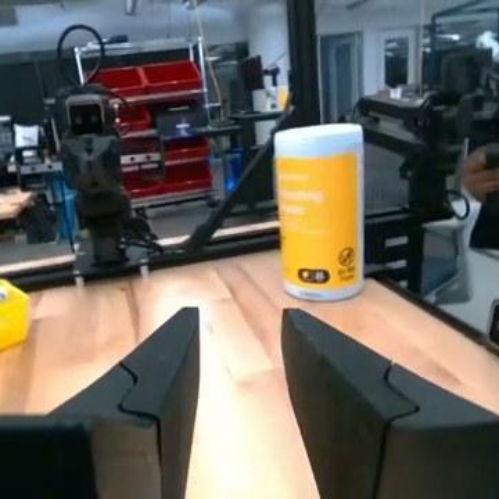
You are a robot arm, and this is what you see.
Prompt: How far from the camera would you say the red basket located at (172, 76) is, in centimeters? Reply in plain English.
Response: The camera is separated from the red basket located at (172, 76) by 409.0 cm.

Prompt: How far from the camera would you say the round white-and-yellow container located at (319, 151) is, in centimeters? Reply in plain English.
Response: The camera is separated from the round white-and-yellow container located at (319, 151) by 50.9 cm.

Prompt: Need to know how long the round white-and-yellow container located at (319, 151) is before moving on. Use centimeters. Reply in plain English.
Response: At full length, the round white-and-yellow container located at (319, 151) measures close to 21.2 cm.

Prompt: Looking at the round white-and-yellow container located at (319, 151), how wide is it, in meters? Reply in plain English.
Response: From the image, the width of the round white-and-yellow container located at (319, 151) is estimated at 0.099 m.

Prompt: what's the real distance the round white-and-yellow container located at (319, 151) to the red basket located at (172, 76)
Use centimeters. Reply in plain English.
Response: The vector from the round white-and-yellow container located at (319, 151) to the red basket located at (172, 76) has a length of 390.2 cm.

